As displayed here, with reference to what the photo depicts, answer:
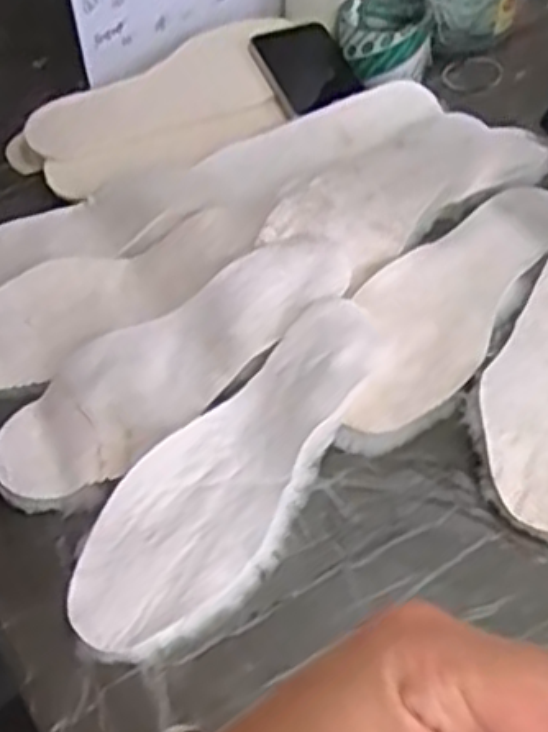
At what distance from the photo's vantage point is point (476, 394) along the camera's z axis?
603mm

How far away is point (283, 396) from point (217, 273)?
0.112 metres

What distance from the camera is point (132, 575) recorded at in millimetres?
512

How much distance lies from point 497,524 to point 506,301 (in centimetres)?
17.8

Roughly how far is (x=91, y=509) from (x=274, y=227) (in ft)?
0.811

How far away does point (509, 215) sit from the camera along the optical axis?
73.5cm

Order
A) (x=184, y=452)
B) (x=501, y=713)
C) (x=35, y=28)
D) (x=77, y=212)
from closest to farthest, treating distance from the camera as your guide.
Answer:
(x=501, y=713), (x=184, y=452), (x=77, y=212), (x=35, y=28)

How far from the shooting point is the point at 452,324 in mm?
648

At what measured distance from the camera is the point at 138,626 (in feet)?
1.597

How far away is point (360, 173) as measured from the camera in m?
0.737

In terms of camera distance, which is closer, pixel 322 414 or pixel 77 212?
pixel 322 414

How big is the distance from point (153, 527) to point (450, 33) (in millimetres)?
576

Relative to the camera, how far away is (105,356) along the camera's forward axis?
2.033 ft

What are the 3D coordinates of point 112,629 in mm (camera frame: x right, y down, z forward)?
(-86, 140, 488)

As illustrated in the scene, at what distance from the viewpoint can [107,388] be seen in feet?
1.972

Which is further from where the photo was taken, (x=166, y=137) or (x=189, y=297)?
(x=166, y=137)

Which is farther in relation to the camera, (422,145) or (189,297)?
(422,145)

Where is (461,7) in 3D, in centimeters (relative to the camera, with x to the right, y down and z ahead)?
(16.6, -31.7, 89.0)

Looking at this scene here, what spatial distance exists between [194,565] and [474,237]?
34.1 cm

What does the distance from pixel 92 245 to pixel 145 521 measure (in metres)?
0.263

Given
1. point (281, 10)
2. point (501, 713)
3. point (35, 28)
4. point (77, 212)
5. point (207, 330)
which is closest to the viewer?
point (501, 713)

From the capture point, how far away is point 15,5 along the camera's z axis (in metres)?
0.990

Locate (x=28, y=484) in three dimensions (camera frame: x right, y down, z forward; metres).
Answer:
(-0.146, 0.071, 0.551)
